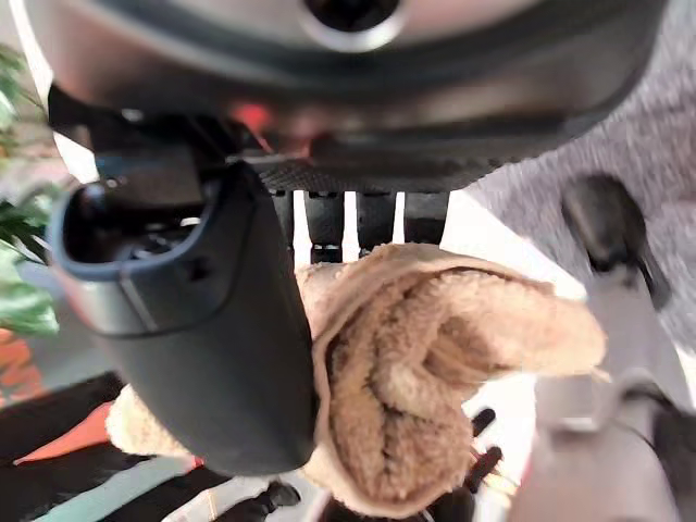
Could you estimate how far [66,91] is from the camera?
0.050 meters

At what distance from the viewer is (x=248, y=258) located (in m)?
0.061

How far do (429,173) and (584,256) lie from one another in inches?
20.06

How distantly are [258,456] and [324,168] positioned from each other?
0.228 ft

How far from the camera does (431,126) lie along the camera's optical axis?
0.165 feet

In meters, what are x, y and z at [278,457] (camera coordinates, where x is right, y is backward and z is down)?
(-0.016, -0.081, 0.046)

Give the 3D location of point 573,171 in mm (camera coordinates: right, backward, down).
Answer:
(306, -444, -134)

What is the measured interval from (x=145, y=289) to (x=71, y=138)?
27 mm

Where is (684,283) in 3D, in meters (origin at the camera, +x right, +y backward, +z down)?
(0.417, -0.402, 0.016)

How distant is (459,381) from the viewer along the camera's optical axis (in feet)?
0.273

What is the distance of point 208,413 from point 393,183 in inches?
2.55

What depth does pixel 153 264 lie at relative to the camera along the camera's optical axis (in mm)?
52

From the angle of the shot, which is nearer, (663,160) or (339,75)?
(339,75)

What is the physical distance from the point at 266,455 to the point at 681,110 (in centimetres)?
52.8

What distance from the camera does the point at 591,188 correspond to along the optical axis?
42.9 cm

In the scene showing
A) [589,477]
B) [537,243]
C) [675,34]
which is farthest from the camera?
[537,243]

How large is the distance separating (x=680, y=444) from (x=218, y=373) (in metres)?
0.253

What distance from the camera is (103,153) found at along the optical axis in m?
0.054

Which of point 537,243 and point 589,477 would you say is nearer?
point 589,477

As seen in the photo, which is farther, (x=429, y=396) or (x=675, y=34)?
(x=675, y=34)

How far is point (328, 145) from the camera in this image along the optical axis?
5.5 centimetres

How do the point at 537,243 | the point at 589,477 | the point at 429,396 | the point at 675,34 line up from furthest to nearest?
1. the point at 537,243
2. the point at 675,34
3. the point at 589,477
4. the point at 429,396

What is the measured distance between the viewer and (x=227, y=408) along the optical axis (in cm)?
6.9
